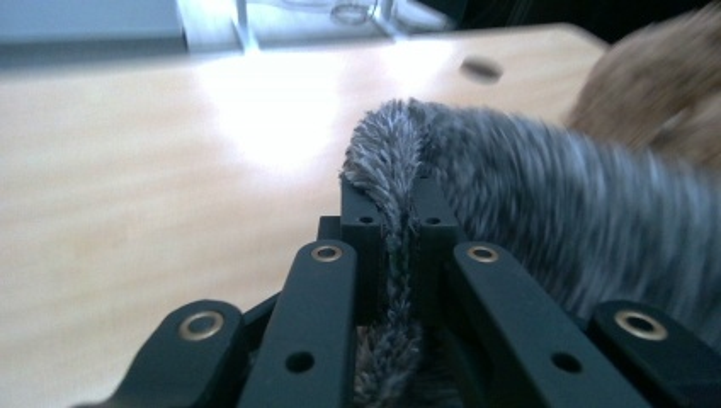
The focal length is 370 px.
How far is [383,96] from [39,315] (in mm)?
308

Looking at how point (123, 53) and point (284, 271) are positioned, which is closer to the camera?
point (284, 271)

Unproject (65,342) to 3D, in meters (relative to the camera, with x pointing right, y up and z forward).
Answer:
(-0.146, -0.068, 0.180)

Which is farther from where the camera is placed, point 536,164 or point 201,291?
point 201,291

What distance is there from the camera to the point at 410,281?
9.0 cm

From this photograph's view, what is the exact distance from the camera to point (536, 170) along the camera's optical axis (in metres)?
0.13

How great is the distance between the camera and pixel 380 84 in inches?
15.14

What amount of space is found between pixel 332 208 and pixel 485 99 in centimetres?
23.4

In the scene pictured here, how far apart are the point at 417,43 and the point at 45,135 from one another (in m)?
0.39

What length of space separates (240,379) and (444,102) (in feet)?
1.18

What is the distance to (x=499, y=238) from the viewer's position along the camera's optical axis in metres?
0.13

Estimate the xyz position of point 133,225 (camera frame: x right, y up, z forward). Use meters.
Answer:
(-0.142, -0.013, 0.230)

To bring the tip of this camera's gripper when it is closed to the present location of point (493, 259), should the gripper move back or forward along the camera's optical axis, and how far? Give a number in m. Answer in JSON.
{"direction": "back", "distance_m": 0.032}

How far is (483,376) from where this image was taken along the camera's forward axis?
6.6 centimetres

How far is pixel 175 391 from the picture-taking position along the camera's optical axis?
4.8cm

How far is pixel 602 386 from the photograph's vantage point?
46mm

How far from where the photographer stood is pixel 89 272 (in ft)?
0.67

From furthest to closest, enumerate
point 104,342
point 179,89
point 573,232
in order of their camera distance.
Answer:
point 179,89 > point 104,342 > point 573,232

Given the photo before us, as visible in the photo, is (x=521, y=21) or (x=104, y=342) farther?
(x=521, y=21)

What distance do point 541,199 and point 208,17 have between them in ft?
6.50

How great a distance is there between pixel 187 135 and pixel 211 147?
2.4 centimetres

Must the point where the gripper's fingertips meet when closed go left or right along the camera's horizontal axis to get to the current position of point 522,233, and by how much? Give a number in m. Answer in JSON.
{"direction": "right", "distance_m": 0.053}

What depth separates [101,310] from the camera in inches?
7.59

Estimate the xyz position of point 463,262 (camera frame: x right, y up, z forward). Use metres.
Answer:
(0.020, -0.012, 0.073)

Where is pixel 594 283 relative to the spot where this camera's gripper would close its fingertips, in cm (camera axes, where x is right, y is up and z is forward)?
(7.4, -3.1, 1.5)

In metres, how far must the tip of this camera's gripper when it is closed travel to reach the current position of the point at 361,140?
0.02

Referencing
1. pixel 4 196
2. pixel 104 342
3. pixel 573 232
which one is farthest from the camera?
pixel 4 196
